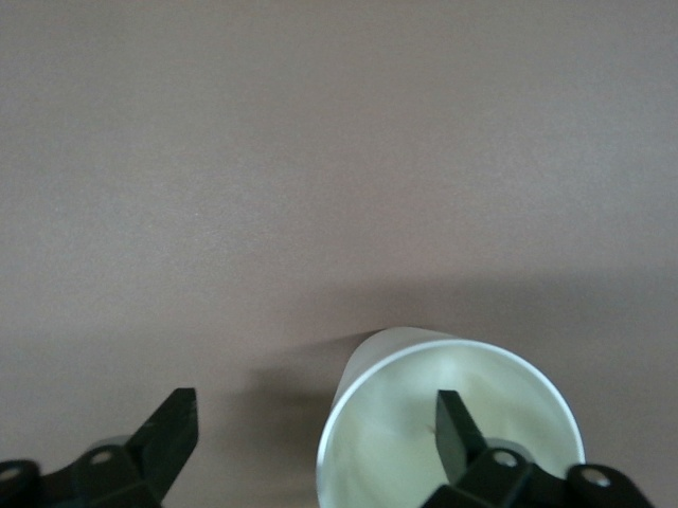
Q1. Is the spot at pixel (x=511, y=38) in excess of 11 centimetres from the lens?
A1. yes

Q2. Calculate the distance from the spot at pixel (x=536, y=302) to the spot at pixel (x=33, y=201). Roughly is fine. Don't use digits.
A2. twenty-five centimetres

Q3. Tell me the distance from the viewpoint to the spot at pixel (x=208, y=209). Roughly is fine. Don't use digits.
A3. twenty centimetres

